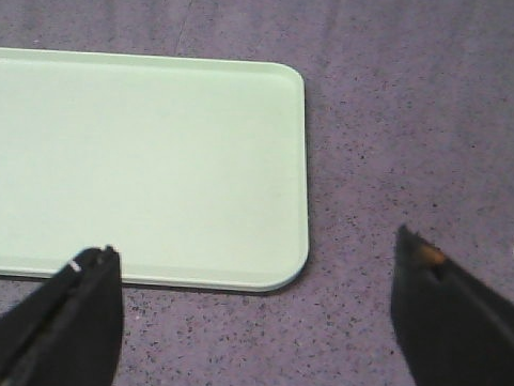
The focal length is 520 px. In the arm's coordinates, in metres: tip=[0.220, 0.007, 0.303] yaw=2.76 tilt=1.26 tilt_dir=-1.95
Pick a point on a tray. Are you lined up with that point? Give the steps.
Tray: pixel (46, 154)
Going straight down, the gripper lands: below the image
Offset right in the image ≈ -0.168 m
Offset up in the image ≈ 0.259 m
Image right, in the arm's axes = (cos(yaw), sin(yaw)) = (cos(2.76), sin(2.76)) = (-0.928, 0.372)
Image up, in the arm's axes = (-sin(yaw), cos(yaw)) = (-0.372, -0.928)
Move = offset right × image right + offset up × image up = -0.168 × (-0.928, 0.372) + 0.259 × (-0.372, -0.928) = (0.060, -0.303) m
Goal = tip + move = (0.220, 0.007) + (0.060, -0.303) = (0.280, -0.296) m
Distance to move = √(0.060² + (-0.303)²) = 0.309 m
Lined up (within 0.02 m)? 0.309 ≥ 0.02, so no
